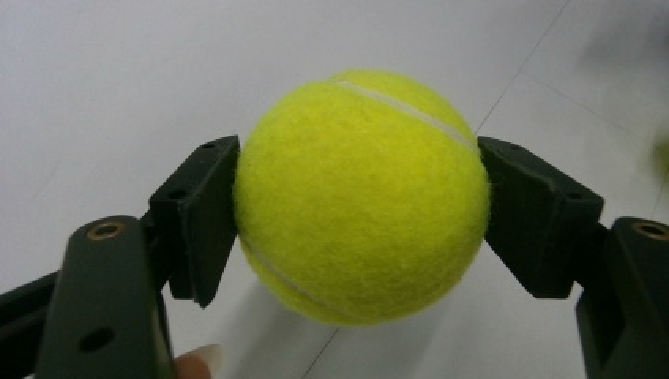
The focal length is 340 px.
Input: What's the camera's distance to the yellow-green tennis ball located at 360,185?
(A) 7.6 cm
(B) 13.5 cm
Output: A
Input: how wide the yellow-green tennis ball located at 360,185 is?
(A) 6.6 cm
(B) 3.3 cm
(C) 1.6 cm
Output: A
